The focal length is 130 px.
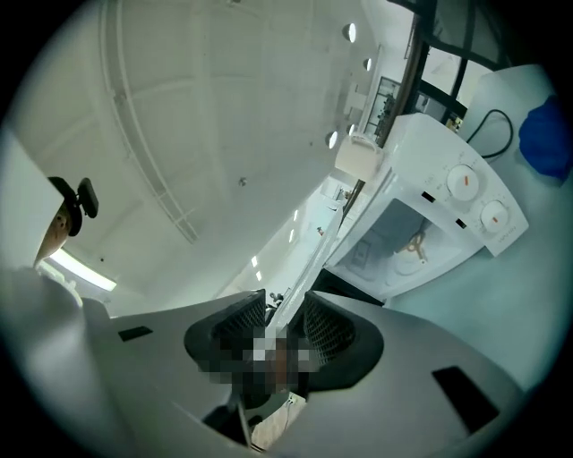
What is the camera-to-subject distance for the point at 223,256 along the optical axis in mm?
2744

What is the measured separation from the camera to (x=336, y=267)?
1.304 feet

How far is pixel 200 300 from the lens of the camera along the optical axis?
2.253m

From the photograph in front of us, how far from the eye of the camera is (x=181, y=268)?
2336mm

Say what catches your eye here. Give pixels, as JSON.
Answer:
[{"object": "microwave", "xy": [448, 210]}]
